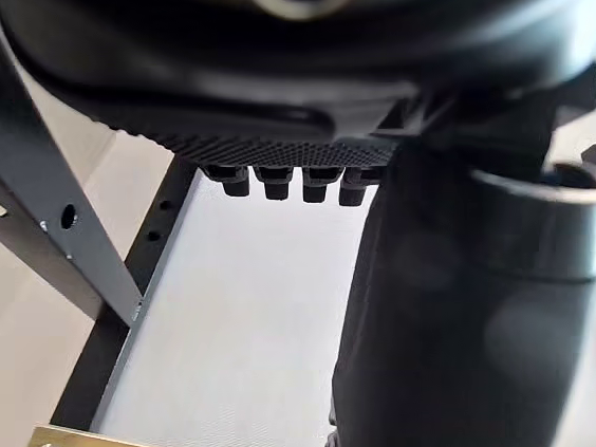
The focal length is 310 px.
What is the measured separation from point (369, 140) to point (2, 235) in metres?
0.104

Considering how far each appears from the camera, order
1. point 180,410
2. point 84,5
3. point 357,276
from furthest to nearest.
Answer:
point 180,410, point 357,276, point 84,5

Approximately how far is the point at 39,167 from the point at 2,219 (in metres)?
0.020

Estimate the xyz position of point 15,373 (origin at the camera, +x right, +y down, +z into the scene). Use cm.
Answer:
(-19.1, 10.2, 20.8)

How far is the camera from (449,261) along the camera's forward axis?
0.052m

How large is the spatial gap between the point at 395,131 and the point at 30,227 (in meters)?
0.092

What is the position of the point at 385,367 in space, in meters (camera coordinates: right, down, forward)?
(0.016, 0.026, 0.056)

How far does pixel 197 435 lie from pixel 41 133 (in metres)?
0.201

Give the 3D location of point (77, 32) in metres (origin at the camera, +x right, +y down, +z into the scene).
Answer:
(-0.031, -0.027, 0.045)

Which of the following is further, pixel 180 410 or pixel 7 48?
pixel 180 410

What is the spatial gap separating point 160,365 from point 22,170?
190 millimetres

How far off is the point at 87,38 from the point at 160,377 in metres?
0.225

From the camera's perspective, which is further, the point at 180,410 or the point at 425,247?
the point at 180,410

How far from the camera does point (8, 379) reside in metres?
0.205

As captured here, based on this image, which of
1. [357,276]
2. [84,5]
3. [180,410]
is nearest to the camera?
[84,5]

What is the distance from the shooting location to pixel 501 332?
49 mm

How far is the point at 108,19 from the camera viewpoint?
44 mm

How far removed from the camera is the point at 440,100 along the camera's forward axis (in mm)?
50

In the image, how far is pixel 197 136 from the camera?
66 millimetres

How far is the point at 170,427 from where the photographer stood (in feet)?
0.652

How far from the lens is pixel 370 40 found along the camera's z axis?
45 mm

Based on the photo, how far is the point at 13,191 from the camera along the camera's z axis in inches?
2.76
